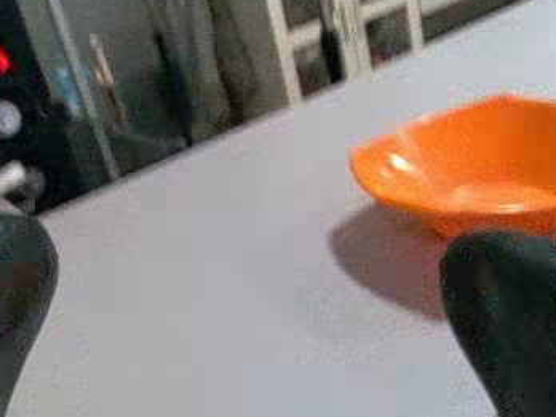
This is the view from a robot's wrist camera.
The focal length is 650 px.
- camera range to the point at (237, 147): 76.1 cm.
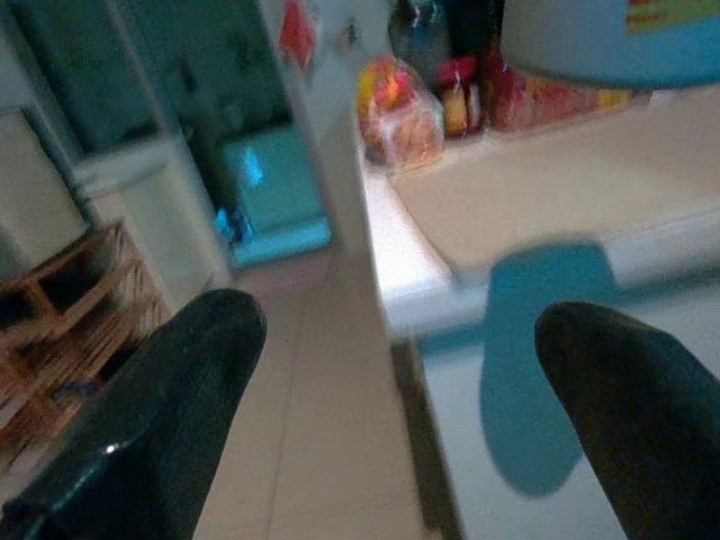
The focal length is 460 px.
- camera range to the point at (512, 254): 30.5 cm.
